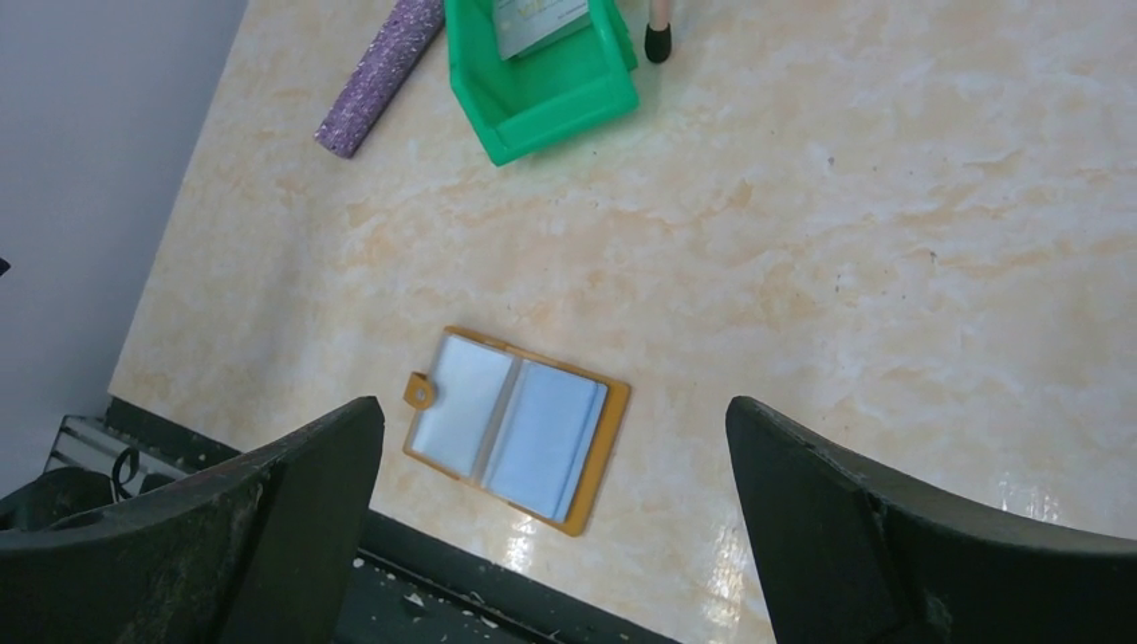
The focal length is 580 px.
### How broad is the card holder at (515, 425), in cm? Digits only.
10

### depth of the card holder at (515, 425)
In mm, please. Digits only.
402

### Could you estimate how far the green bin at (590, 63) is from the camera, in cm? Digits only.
46

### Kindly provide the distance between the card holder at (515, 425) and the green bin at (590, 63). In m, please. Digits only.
0.29

